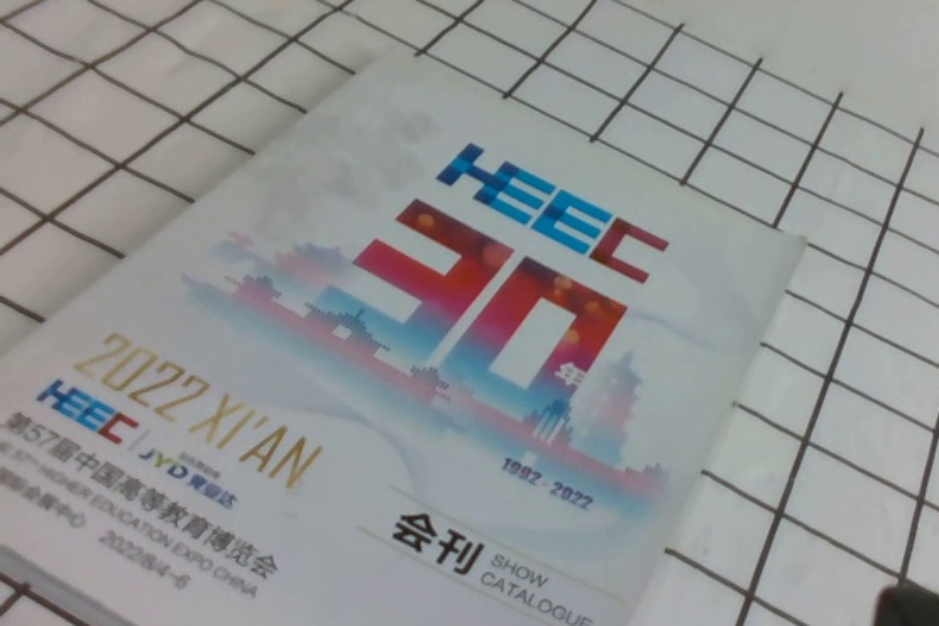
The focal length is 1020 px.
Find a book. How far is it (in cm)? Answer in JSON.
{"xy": [366, 440], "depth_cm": 33.8}
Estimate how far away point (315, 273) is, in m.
0.38
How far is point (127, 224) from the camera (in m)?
0.39
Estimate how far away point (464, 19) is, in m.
0.53
